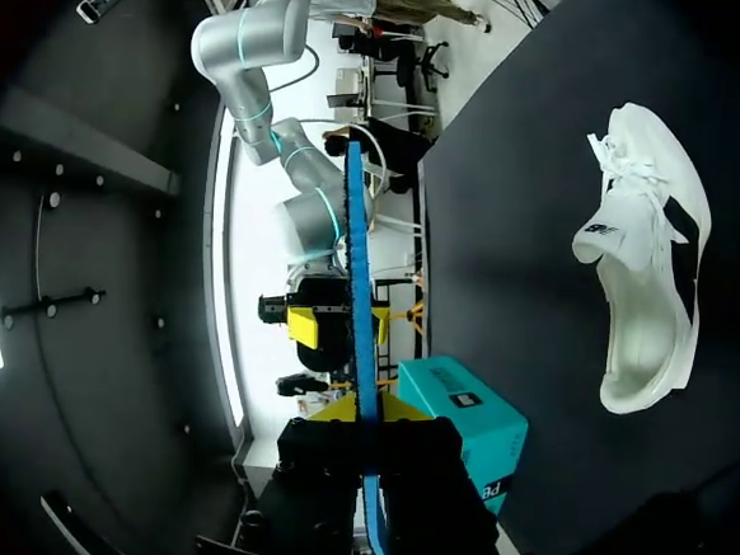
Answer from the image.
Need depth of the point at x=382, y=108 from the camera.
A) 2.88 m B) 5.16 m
A)
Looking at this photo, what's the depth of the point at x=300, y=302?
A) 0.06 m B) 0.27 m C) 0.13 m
B)
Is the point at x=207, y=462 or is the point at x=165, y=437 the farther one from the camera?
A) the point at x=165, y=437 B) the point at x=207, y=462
B)
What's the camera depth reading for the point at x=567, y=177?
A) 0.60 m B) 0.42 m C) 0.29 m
C)
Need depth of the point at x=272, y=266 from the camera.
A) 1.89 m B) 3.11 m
B)
